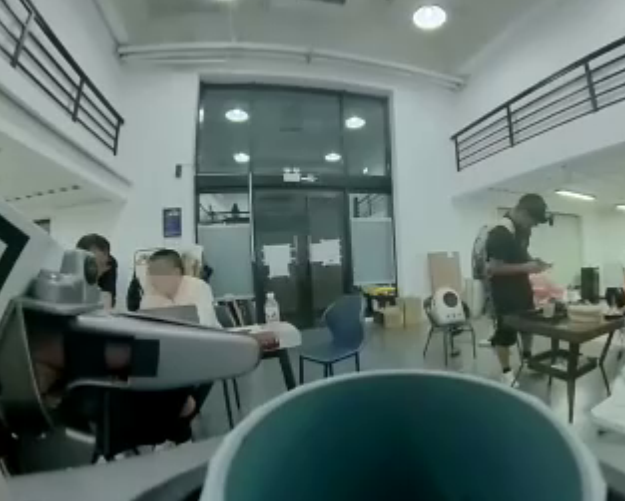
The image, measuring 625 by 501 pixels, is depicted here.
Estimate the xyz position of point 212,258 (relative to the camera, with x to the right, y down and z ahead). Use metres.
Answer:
(-1.693, 0.114, 5.249)

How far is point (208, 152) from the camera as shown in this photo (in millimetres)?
5355

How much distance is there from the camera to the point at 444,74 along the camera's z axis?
17.712 feet

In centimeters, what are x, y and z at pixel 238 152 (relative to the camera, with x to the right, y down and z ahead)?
(-132.6, -171.1, 543.4)

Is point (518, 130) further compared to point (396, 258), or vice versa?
point (396, 258)

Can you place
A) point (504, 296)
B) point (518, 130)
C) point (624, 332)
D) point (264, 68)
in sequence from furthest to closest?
point (264, 68) → point (518, 130) → point (624, 332) → point (504, 296)

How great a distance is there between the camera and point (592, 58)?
8.081 feet

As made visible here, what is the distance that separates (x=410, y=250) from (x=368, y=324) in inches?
63.86

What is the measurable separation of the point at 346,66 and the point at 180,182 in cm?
362.0

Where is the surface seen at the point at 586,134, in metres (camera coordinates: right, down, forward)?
(3.153, -1.569, 2.618)

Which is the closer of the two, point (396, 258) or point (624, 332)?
point (624, 332)

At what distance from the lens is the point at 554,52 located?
3.110 m

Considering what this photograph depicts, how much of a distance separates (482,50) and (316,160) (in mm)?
3709

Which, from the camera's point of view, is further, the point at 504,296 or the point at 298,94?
the point at 298,94

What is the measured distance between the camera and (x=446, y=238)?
18.447ft

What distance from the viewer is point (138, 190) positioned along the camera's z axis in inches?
192.36

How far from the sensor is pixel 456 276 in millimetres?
5376

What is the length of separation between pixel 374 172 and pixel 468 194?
1885mm

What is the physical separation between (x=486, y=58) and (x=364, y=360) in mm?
5780

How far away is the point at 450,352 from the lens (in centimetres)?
309.3

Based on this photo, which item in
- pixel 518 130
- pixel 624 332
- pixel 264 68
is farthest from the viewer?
pixel 264 68

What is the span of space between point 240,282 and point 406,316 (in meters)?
2.910

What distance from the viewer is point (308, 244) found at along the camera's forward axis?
216.52 inches
